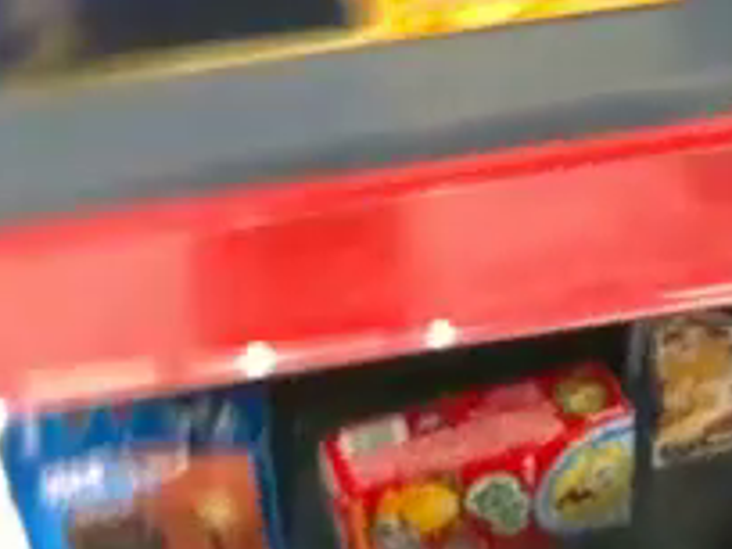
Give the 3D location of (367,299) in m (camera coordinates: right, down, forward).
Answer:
(0.000, 0.005, 0.253)

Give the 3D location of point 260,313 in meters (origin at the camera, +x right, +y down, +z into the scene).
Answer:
(-0.023, 0.009, 0.251)

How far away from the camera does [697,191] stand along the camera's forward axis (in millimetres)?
252

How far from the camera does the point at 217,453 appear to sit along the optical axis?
564 millimetres

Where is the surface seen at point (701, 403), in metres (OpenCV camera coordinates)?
(0.174, 0.068, 0.633)

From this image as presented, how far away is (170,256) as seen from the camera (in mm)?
242

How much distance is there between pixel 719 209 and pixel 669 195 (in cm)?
1.2

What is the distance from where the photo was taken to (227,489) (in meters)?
0.58

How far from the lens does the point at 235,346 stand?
0.834 ft

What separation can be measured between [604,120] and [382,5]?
54 millimetres

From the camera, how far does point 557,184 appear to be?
24.6 cm

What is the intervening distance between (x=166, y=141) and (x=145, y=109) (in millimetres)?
13

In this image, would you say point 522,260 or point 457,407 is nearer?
point 522,260

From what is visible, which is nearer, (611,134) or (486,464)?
(611,134)

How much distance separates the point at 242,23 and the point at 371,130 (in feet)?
0.13

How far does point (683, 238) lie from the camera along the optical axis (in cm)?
25.7

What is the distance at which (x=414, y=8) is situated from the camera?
26.3 centimetres

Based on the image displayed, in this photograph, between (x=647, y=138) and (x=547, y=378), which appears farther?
(x=547, y=378)

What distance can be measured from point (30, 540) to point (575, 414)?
0.29m

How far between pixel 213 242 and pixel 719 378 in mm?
439

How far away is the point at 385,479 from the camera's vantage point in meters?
0.57
